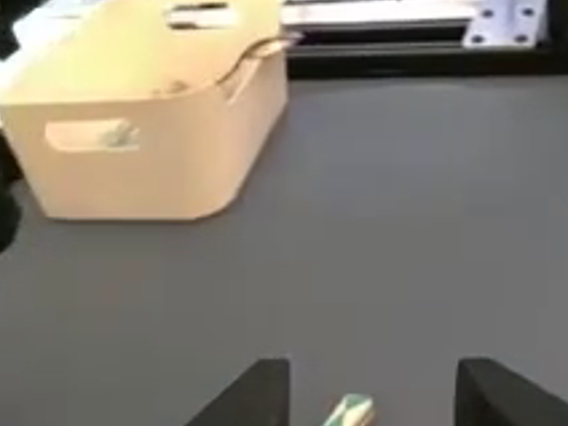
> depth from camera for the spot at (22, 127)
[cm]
about 48.3 cm
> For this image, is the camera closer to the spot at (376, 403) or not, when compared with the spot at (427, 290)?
yep
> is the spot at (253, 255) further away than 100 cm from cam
nope
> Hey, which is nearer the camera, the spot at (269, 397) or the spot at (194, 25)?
the spot at (269, 397)
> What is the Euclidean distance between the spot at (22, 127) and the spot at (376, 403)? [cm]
about 25.7 cm
